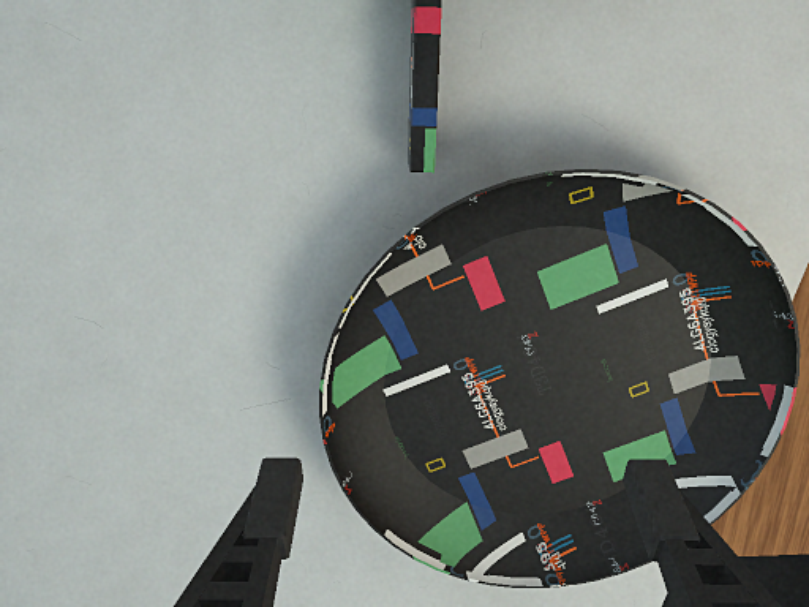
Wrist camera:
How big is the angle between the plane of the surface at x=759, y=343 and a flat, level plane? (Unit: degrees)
37
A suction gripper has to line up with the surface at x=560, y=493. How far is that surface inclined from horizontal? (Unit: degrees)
0
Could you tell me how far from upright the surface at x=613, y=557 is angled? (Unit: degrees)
43
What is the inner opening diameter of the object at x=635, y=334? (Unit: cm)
20.4
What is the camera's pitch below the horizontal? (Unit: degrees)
67
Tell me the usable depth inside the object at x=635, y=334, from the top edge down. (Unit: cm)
2.1
